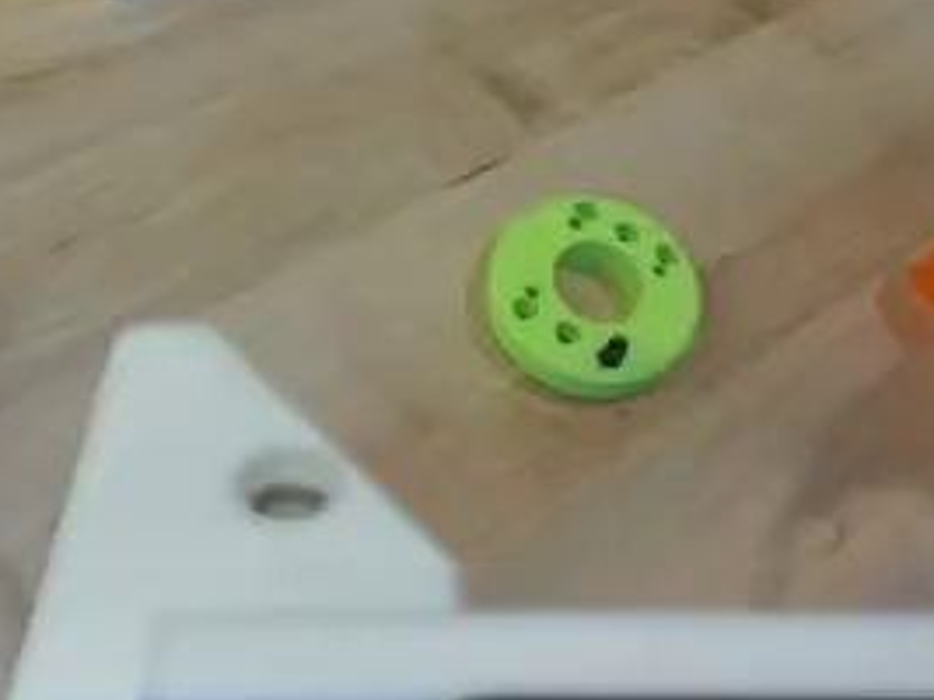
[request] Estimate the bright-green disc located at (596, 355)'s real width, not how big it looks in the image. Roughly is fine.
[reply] 89 mm.
